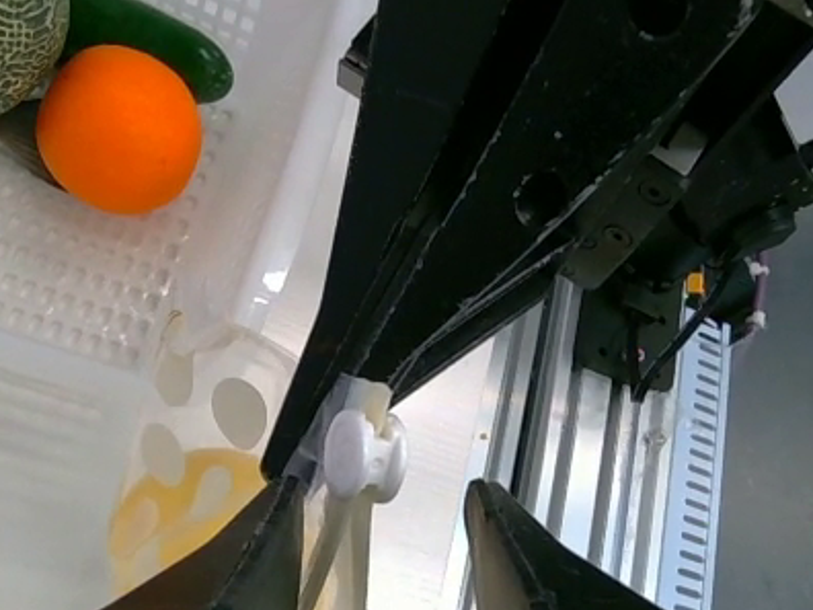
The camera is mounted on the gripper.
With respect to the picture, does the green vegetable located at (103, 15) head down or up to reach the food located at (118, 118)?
down
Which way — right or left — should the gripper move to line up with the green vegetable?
left
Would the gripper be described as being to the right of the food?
yes
